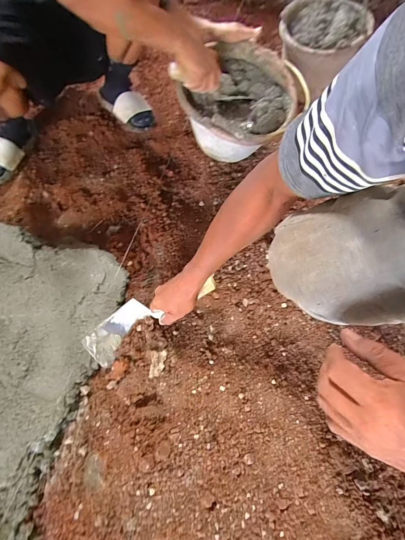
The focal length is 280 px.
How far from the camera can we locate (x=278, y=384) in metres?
0.56

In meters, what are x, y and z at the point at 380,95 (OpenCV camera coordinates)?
(0.126, -0.124, 0.196)

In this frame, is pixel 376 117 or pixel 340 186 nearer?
pixel 376 117

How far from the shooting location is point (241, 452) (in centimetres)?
51.0

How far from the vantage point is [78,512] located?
0.47m

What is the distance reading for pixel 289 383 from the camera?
557mm

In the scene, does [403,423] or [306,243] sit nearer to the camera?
[403,423]

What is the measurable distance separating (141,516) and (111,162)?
33.19 inches

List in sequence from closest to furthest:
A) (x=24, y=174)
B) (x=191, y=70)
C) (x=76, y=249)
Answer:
(x=191, y=70) < (x=76, y=249) < (x=24, y=174)

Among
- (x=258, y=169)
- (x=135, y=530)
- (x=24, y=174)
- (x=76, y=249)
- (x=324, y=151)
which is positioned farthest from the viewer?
(x=24, y=174)

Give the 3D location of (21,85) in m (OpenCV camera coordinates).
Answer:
(-0.376, -0.384, 0.577)

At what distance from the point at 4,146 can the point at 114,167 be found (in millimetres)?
290

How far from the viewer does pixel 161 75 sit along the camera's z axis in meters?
0.99

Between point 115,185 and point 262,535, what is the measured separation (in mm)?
830

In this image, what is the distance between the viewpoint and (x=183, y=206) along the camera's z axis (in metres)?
0.76

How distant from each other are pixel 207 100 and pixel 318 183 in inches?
19.99

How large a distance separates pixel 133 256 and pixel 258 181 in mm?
401

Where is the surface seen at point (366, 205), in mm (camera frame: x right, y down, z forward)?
(170, -67, 287)

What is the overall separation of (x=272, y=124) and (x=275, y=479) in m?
0.75

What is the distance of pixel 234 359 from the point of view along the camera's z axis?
581mm

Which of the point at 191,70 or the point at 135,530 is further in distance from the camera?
the point at 191,70

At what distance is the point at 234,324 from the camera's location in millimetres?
618

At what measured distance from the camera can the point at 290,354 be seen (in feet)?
1.91
